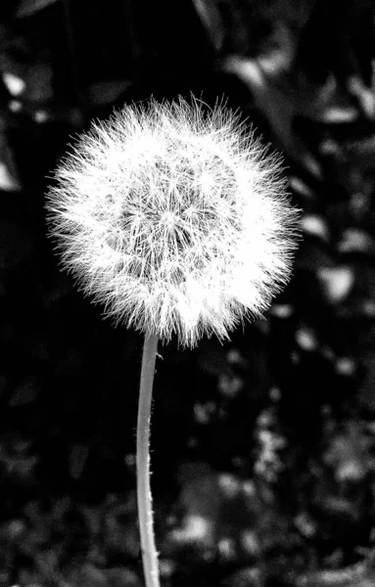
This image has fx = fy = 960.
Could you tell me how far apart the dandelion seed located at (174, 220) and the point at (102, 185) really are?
Best guess: 1.5 centimetres.
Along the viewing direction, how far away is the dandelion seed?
Close to 16.5 centimetres.
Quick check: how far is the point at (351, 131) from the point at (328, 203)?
I get 1.9 centimetres.
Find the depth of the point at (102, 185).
Looks like 16.9 centimetres.
